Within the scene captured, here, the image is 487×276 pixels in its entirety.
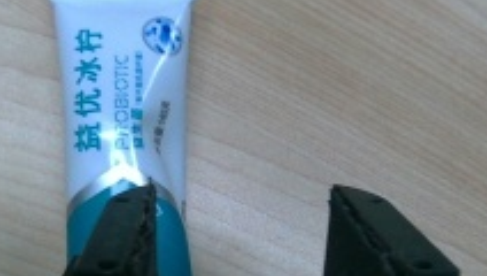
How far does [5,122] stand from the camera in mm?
150

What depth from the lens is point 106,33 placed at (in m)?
0.148

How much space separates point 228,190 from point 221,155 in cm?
1.1

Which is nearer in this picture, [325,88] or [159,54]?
[159,54]

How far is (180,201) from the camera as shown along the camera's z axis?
146 mm

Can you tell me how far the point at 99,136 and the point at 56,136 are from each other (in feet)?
0.086

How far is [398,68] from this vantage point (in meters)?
0.183

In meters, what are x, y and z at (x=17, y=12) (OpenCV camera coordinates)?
(-0.073, -0.040, 0.159)

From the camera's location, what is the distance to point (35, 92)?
154mm

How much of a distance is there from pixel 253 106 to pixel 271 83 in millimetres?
10

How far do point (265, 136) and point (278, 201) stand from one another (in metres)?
0.022

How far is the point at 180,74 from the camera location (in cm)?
15.2

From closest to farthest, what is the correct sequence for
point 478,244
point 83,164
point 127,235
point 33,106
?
point 127,235 → point 83,164 → point 33,106 → point 478,244

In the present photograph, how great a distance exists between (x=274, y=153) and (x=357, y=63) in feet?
0.145

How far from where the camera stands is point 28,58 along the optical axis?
157mm

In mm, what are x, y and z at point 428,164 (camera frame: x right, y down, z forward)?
(63, 10, 176)

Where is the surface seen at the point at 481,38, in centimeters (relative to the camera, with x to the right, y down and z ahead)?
(8.5, -3.5, 19.3)

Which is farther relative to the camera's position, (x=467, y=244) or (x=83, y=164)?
(x=467, y=244)

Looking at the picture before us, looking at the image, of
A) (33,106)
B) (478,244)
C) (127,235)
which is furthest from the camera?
(478,244)

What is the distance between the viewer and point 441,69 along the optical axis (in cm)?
18.6

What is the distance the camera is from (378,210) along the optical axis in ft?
0.285

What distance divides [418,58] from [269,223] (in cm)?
8.1

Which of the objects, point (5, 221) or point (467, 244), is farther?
point (467, 244)
